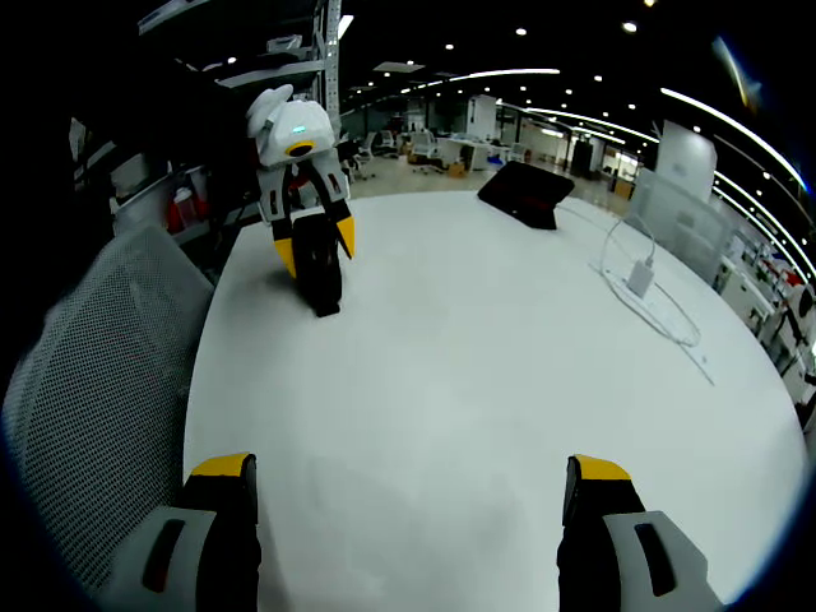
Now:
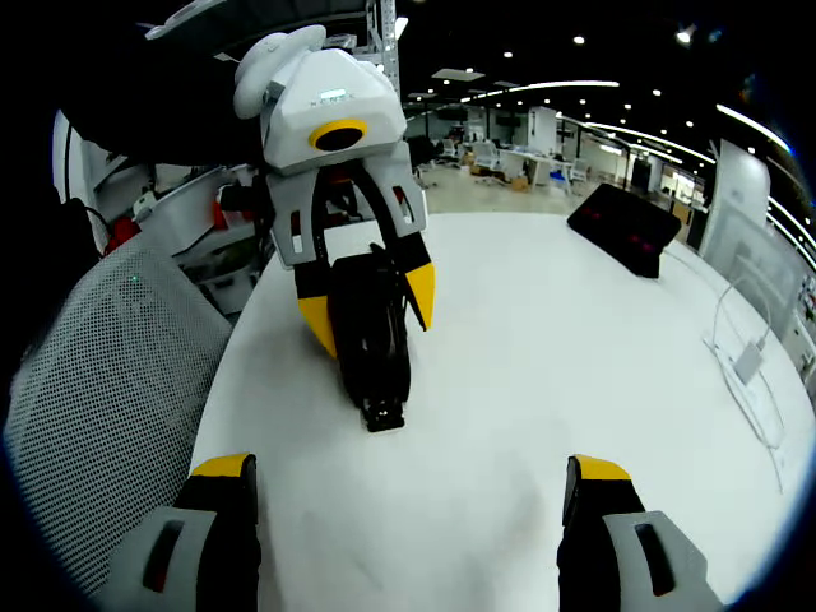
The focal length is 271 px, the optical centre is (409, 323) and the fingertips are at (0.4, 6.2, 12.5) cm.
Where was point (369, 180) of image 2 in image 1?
[314, 171]
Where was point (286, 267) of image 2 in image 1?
[267, 223]
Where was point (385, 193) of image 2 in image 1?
[324, 177]
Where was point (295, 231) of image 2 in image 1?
[272, 202]
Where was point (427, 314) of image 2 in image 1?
[351, 246]
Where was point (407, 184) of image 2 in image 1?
[336, 172]
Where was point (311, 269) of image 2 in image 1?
[282, 224]
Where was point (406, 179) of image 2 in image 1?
[336, 169]
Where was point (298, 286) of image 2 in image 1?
[274, 233]
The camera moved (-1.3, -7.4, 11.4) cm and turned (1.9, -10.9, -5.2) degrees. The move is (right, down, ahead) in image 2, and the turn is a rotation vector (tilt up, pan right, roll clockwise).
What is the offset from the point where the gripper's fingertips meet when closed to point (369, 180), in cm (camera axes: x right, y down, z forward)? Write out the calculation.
Match in image 1: (314, 171)
Lens distortion: too large to triangulate
Depth by eye: about 15.7 cm
Right of the camera: about -2.6 cm
Down from the camera: about -9.3 cm
Offset = (right, down, depth) - fingertips = (-2.6, -9.3, 15.7) - (0.4, 6.2, 12.5) = (-3.0, -15.5, 3.2) cm
Between the fingers? no
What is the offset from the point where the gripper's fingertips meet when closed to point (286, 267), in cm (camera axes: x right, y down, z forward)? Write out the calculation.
Match in image 1: (267, 223)
Lens distortion: too large to triangulate
Depth by eye: about 16.2 cm
Right of the camera: about -8.1 cm
Down from the camera: about -3.7 cm
Offset = (right, down, depth) - fingertips = (-8.1, -3.7, 16.2) - (0.4, 6.2, 12.5) = (-8.5, -9.9, 3.7) cm
Between the fingers? no
